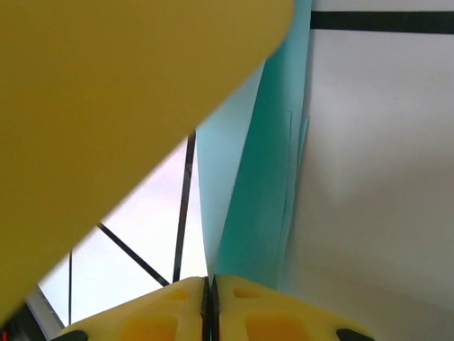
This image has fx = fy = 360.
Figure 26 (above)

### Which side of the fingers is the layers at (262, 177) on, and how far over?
Right by 1.4cm

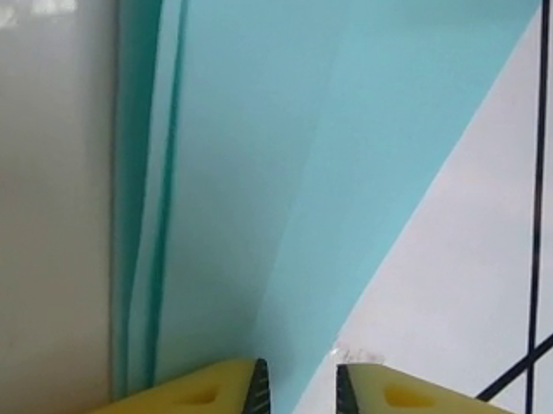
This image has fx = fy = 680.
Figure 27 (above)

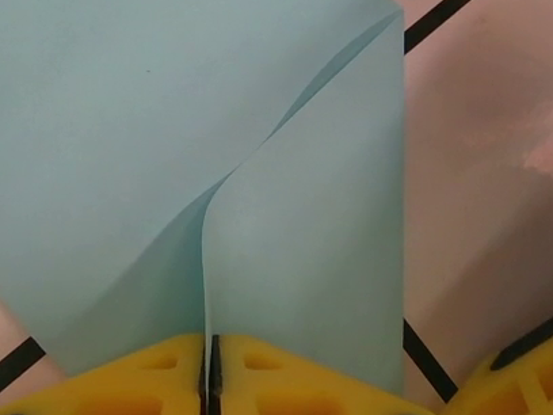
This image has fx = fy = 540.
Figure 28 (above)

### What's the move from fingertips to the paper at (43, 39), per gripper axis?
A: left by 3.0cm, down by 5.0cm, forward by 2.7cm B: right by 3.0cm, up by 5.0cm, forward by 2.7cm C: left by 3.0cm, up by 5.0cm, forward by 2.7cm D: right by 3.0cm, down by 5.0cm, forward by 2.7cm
C: left by 3.0cm, up by 5.0cm, forward by 2.7cm

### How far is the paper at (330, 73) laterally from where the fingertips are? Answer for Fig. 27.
Right by 0.4cm

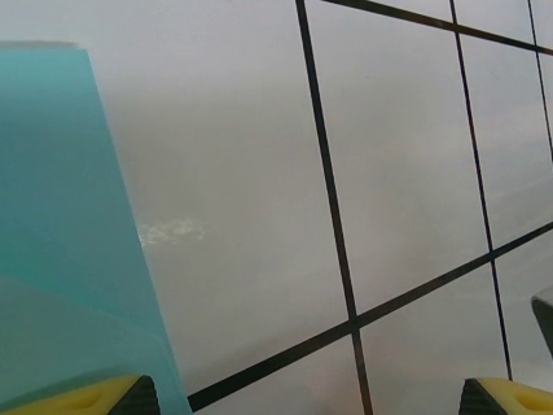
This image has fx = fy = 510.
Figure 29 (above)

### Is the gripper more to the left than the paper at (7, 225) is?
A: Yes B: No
B: No

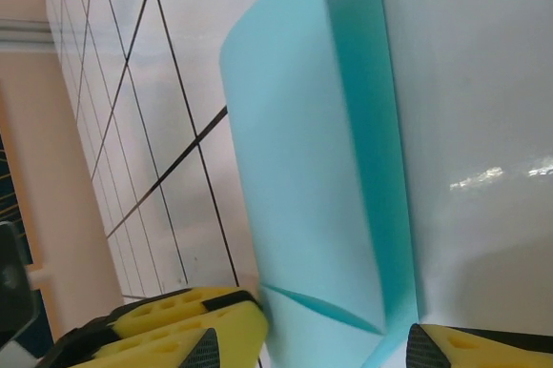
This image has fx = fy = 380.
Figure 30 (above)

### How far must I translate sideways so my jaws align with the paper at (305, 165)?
Left by 0.2cm

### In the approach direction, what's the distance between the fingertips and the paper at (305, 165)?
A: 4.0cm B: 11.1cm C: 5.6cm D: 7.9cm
C: 5.6cm

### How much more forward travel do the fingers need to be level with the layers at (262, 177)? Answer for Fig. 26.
1.8cm

